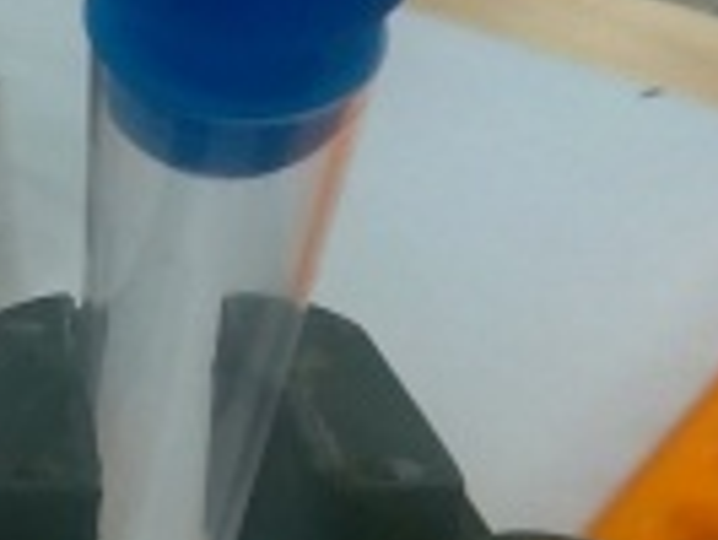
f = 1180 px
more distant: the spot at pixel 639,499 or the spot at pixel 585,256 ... The spot at pixel 585,256
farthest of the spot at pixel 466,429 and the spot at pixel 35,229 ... The spot at pixel 35,229
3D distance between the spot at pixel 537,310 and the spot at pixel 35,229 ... 5.7 inches
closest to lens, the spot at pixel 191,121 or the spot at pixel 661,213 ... The spot at pixel 191,121
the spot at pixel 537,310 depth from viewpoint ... 13.1 inches
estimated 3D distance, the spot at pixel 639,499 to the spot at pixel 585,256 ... 5.7 inches
